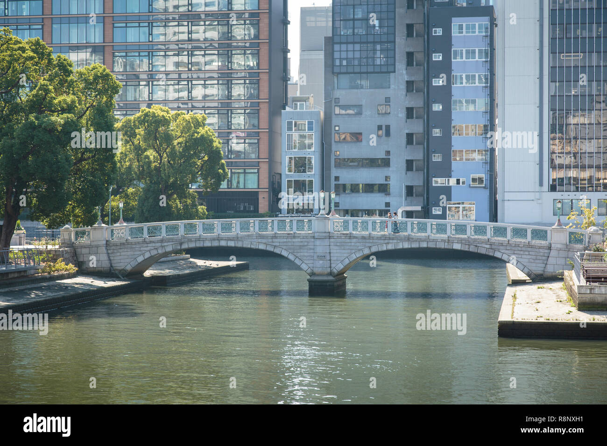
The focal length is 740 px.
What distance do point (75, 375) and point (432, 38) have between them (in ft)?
211

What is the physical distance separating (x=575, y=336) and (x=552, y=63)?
53186mm

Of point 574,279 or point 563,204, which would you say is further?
point 563,204

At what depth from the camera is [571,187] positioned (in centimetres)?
7325

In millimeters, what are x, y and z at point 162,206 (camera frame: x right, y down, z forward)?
(-10667, -1252, 55656)

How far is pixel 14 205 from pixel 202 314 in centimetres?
1195

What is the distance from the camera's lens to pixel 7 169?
3531 centimetres

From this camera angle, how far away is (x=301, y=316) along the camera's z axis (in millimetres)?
33406

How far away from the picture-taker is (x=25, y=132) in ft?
116

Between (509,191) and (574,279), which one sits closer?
(574,279)

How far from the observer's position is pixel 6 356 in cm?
2394

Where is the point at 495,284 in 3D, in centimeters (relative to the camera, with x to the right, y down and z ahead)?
(1178, 379, 4519)

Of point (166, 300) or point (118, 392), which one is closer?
point (118, 392)

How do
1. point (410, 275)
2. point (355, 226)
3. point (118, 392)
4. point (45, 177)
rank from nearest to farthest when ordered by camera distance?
point (118, 392)
point (45, 177)
point (355, 226)
point (410, 275)

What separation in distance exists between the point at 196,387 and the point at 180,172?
37.7 meters

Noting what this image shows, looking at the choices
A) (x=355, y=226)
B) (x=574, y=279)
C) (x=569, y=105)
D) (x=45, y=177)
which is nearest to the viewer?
(x=574, y=279)

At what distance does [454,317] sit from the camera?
32125 mm

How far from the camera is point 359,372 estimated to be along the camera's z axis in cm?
2195

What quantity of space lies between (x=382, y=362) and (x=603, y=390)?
21.8ft

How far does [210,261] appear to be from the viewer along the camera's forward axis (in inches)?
2370

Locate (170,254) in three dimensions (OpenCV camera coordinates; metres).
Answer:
(-10.22, 2.38, 56.50)

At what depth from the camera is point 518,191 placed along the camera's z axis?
73375 millimetres

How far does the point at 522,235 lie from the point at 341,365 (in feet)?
66.1
